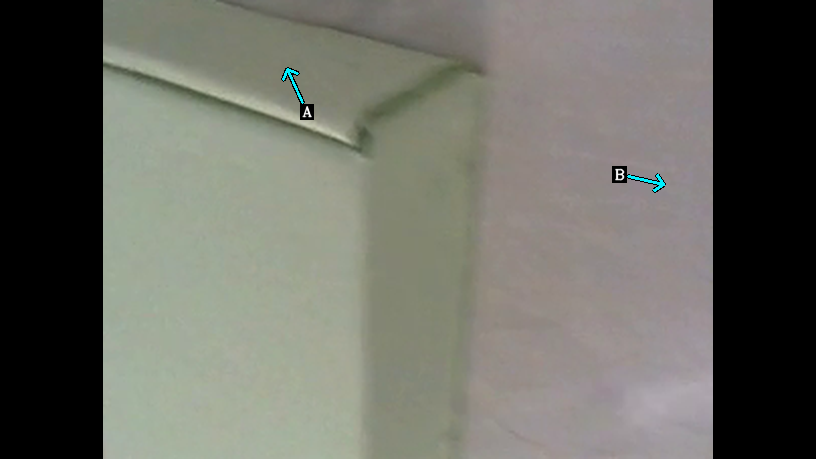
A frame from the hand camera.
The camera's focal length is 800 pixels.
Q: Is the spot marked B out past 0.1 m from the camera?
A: yes
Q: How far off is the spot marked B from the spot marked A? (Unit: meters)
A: 0.082 m
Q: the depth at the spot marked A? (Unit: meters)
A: 0.167 m
